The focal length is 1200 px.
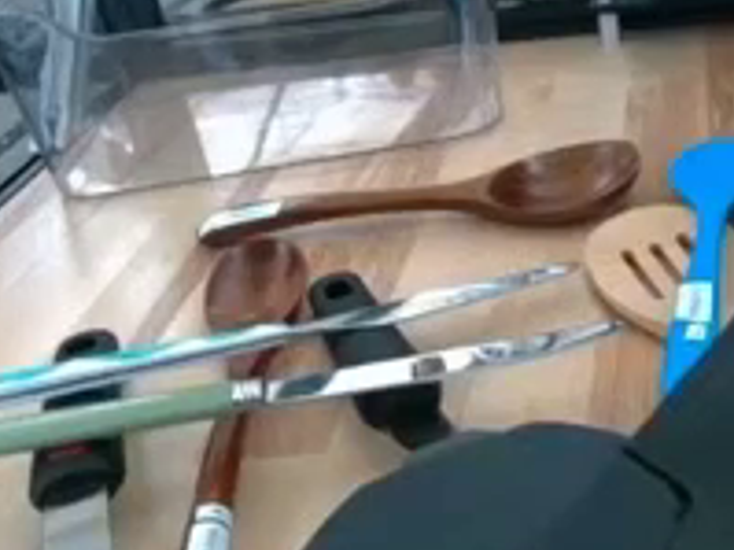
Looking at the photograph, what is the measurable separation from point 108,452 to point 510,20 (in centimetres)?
44.4

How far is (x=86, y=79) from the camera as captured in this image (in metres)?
0.637

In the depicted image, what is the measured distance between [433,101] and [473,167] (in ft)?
0.179

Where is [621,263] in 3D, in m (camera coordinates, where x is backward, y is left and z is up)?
(-0.473, -0.100, 0.004)

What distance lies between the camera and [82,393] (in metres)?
0.447

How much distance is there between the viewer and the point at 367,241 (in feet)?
1.805

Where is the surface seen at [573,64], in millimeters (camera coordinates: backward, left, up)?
(-695, -119, 123)

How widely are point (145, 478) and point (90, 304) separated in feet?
0.464

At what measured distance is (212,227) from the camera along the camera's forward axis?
1.888 feet

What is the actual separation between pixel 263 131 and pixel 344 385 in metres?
0.274

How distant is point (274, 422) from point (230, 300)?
77 mm

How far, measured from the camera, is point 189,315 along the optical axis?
527mm

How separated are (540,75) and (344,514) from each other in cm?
42.5

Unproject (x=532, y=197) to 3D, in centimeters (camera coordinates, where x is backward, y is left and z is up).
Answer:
(-52.8, -7.2, 3.4)

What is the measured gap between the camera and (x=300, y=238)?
1.861 ft

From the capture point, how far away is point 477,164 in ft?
1.963

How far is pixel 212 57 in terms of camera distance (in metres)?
0.626

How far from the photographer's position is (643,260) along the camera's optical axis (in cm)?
47.2
